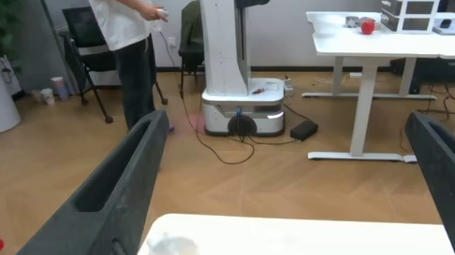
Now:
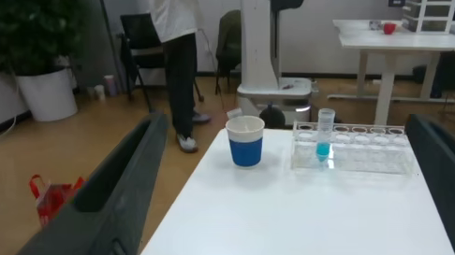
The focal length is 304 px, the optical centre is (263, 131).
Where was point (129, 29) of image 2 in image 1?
[75, 24]
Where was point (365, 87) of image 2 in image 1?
[342, 83]
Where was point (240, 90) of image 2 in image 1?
[204, 96]
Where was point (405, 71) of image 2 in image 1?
[383, 63]
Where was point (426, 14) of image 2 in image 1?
[408, 11]
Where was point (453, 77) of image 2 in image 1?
[431, 69]
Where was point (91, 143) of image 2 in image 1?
[34, 164]
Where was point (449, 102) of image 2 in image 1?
[429, 98]
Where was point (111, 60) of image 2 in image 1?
[58, 59]
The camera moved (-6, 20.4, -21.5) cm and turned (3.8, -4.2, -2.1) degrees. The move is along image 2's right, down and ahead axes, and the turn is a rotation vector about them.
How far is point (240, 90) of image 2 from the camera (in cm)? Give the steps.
Same point in image 1: (204, 96)
Lens distortion: small
With the camera's turn undone = (204, 96) rotated by (-3.8, 4.2, 2.1) degrees = (228, 115)
Parallax in y = 115 - 90 = 25 px
Pixels from centre = 115 - 131 = -16 px
Depth = (focal length * move down - pixels from centre * move ahead) / parallax = (304 * 20.4 - (-16) * (-21.5)) / 25 = (6201.6 - 344) / 25 = 5857.6 / 25 = 234.3 cm
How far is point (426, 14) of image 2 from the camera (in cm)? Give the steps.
Same point in image 1: (408, 11)
Lens distortion: small
With the camera's turn undone = (408, 11) rotated by (-3.8, 4.2, 2.1) degrees = (437, 35)
Parallax in y = 35 - 14 = 21 px
Pixels from centre = 35 - 131 = -96 px
Depth = (focal length * move down - pixels from centre * move ahead) / parallax = (304 * 20.4 - (-96) * (-21.5)) / 21 = (6201.6 - 2064) / 21 = 4137.6 / 21 = 197.0 cm
